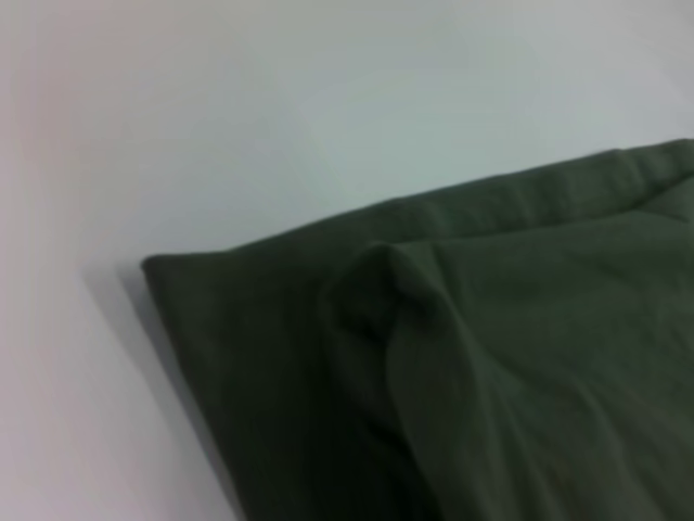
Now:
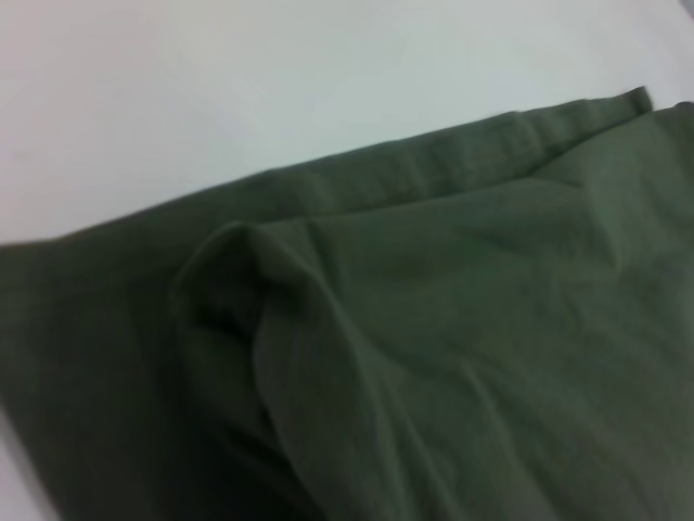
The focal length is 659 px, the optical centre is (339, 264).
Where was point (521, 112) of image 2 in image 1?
[623, 150]
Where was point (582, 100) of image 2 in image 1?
[684, 139]
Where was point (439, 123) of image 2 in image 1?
[545, 159]
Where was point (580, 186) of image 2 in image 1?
[684, 221]
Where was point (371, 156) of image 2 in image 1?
[483, 188]
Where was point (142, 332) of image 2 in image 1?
[295, 333]
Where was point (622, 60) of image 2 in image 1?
out of view
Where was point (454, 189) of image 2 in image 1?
[561, 220]
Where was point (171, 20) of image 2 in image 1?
[311, 67]
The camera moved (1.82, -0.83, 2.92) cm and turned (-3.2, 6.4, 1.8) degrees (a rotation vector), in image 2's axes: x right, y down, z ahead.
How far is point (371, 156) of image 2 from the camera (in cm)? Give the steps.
Same point in image 1: (483, 188)
Lens distortion: small
With the camera's turn undone = (483, 188) rotated by (3.2, -6.4, -1.8) degrees = (405, 149)
Disparity in x = 405 - 371 = 34 px
Pixels from centre = 405 - 339 = 66 px
Depth = (focal length * move right - pixels from centre * move ahead) / disparity = (659 * 1.82 - 66 * 2.92) / 34 = (1199.38 - 192.72) / 34 = 1006.66 / 34 = 29.6 cm
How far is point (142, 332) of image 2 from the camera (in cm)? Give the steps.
Same point in image 1: (295, 333)
Lens distortion: small
With the camera's turn undone = (295, 333) rotated by (3.2, -6.4, -1.8) degrees = (222, 299)
Disparity in x = 222 - 142 = 80 px
Pixels from centre = 222 - 339 = -117 px
Depth = (focal length * move right - pixels from centre * move ahead) / disparity = (659 * 1.82 - (-117) * 2.92) / 80 = (1199.38 - (-341.64)) / 80 = 1541.02 / 80 = 19.3 cm
